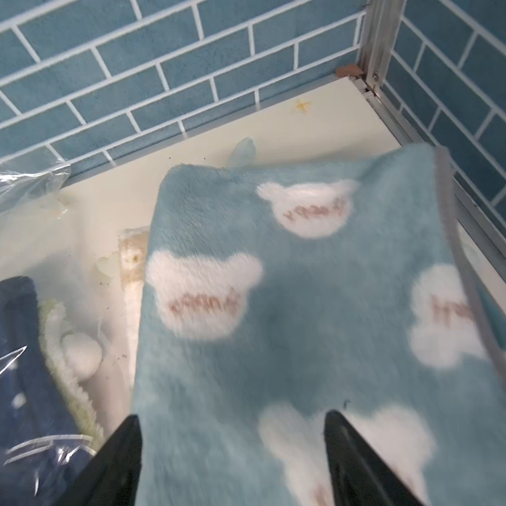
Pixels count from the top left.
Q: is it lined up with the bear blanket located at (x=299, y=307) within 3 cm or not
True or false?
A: false
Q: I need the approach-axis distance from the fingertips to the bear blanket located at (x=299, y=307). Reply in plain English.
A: The along-axis distance from the fingertips to the bear blanket located at (x=299, y=307) works out to 8.7 cm.
